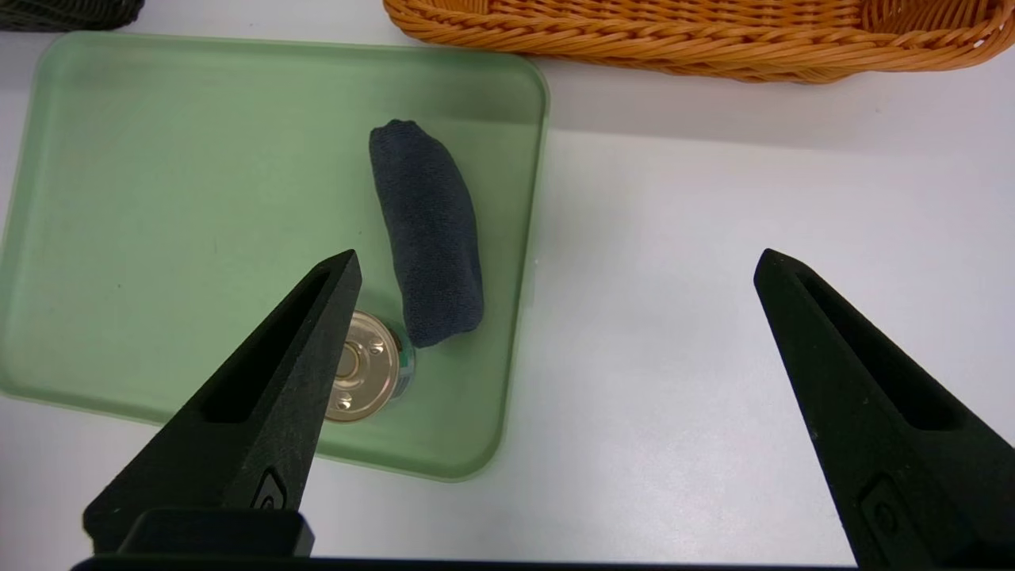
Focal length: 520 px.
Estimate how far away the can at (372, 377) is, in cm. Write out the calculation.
Physical size ≈ 5.5 cm
Edges: (362, 418), (387, 324)
Size in pixels = √((387 - 362)² + (418 - 324)²) = 97 px
Depth = focal length × physical size / size in pixels = 520 × 5.5 / 97 = 29.5 cm
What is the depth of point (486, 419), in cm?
31.8
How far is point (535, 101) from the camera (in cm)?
33.3
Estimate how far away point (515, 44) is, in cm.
25.1
